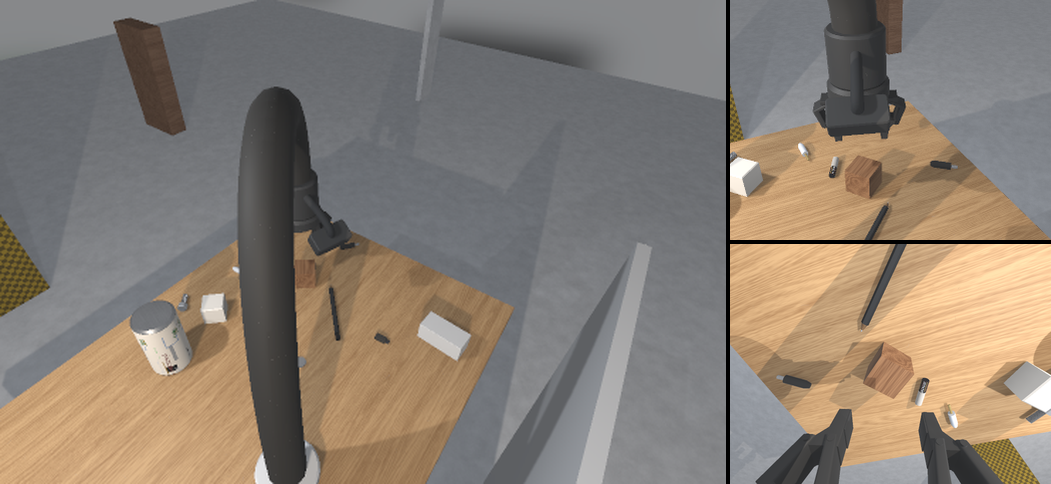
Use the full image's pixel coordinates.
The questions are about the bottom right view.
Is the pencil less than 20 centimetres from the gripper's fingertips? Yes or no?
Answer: yes
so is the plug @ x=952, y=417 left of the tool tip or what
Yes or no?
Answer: no
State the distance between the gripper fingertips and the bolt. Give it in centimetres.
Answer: 25
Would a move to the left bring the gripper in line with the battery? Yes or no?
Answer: no
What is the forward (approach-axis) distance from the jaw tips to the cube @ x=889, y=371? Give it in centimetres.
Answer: 5
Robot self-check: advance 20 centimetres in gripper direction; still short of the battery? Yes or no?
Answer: no
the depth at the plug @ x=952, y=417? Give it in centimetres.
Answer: 24
